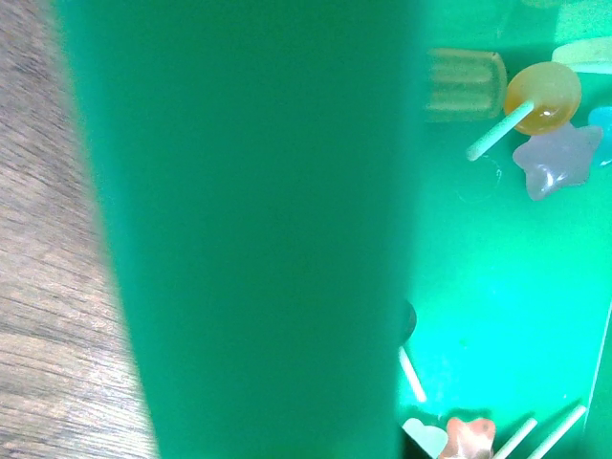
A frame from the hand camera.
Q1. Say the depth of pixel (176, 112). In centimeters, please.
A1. Close to 8.3 cm.

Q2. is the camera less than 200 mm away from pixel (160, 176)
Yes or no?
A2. yes

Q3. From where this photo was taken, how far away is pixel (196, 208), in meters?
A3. It's roughly 0.090 m from the lens.

